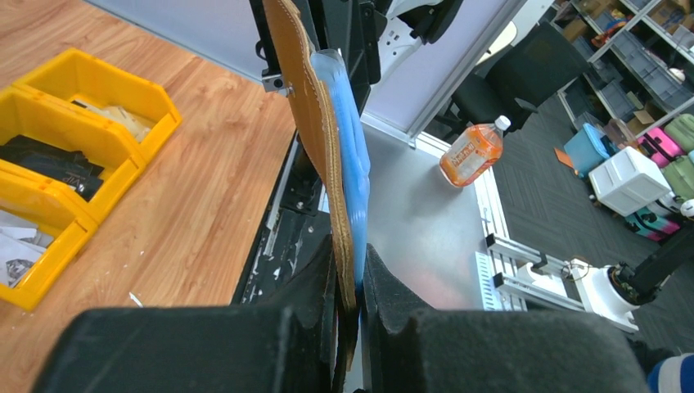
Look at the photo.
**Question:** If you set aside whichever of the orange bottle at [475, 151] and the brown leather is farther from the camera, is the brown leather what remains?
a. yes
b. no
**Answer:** a.

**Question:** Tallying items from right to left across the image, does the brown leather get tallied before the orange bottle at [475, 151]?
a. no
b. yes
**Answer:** a.

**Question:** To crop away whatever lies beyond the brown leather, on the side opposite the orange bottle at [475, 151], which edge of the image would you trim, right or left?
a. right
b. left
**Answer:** b.

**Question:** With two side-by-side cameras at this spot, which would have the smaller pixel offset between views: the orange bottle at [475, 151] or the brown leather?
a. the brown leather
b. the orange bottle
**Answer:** b.

